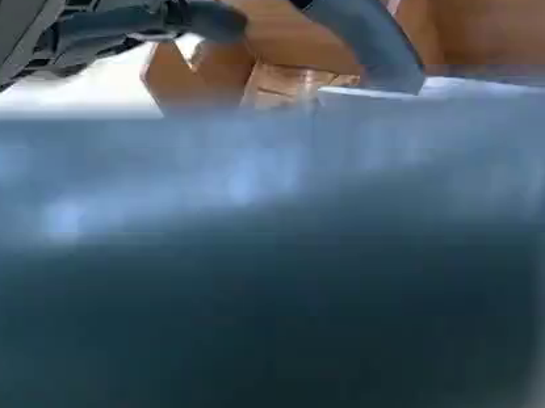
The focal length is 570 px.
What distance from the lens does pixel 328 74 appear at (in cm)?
23.0

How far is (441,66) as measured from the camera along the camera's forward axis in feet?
0.60

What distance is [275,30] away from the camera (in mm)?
231

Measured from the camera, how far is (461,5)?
16.6 centimetres

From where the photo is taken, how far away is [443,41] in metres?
0.18

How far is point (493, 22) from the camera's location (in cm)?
16.4

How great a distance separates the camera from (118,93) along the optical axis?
449 millimetres

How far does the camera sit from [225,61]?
24.6 cm

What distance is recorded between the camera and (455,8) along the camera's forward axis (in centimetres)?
16.8
